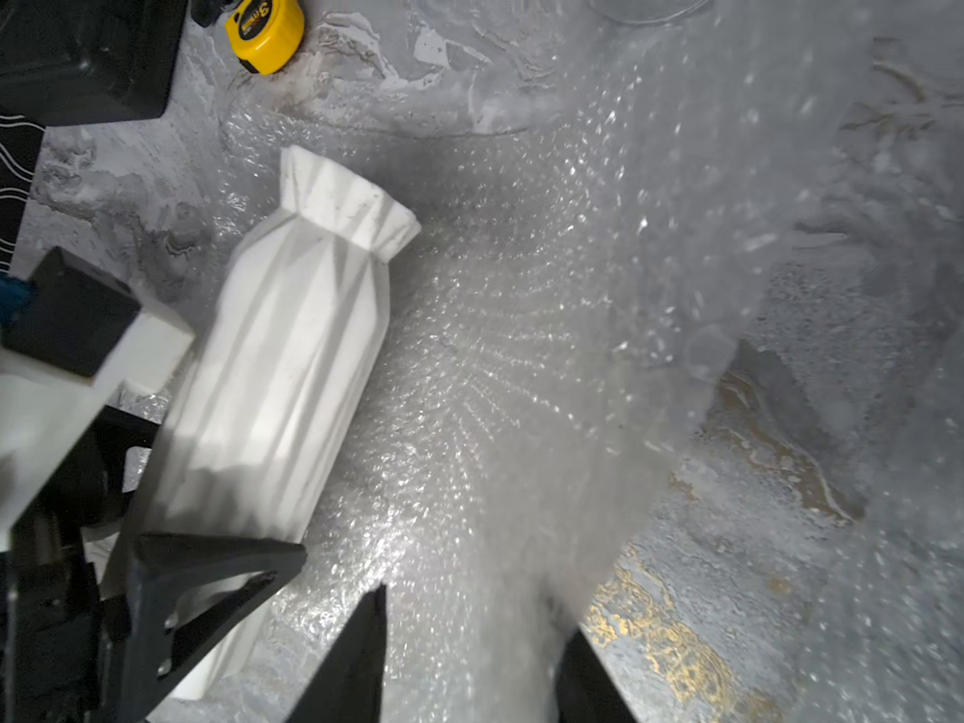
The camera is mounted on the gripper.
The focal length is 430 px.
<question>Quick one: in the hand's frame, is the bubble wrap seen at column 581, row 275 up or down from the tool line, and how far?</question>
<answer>The up/down offset of the bubble wrap seen at column 581, row 275 from the tool axis, in the gripper's frame, is 30 mm up.</answer>
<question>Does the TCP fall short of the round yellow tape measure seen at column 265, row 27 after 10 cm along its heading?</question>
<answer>yes</answer>
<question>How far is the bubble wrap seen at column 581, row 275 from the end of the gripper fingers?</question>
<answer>That's about 183 mm.</answer>
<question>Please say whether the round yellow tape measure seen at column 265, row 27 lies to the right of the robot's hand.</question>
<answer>no</answer>
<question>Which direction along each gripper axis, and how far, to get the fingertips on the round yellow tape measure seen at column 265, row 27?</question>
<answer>Move the gripper 151 mm left, 161 mm up and 321 mm forward.</answer>
